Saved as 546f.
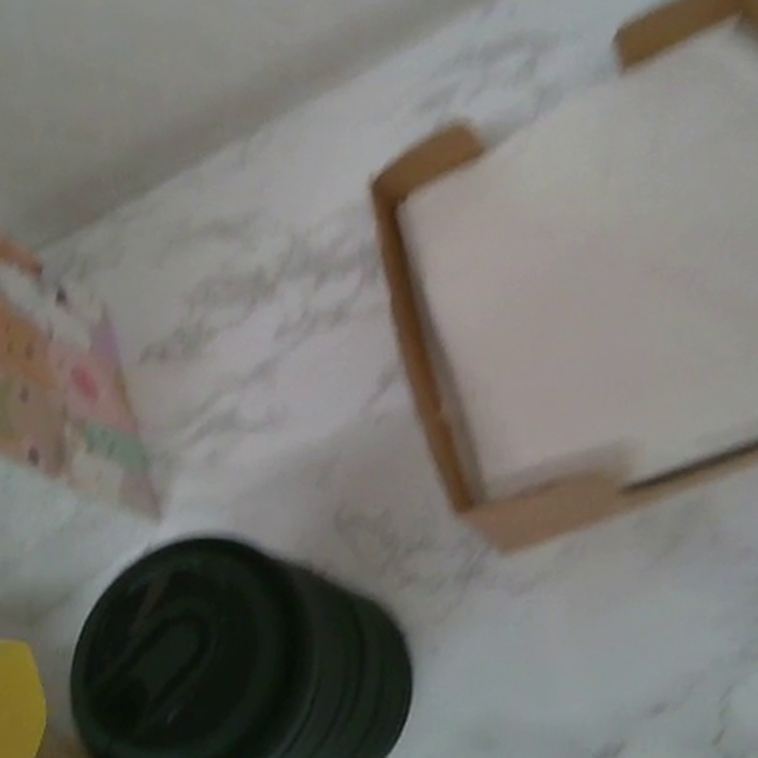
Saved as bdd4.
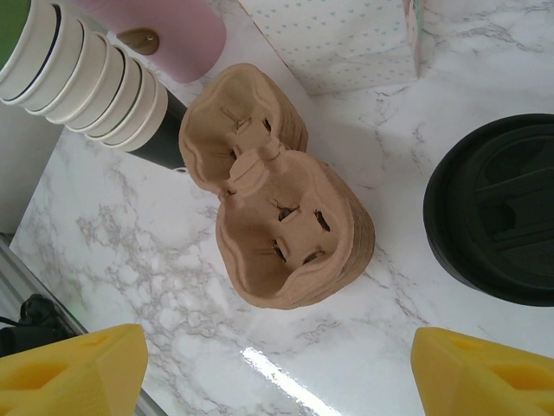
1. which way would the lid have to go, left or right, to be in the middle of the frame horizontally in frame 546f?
Right.
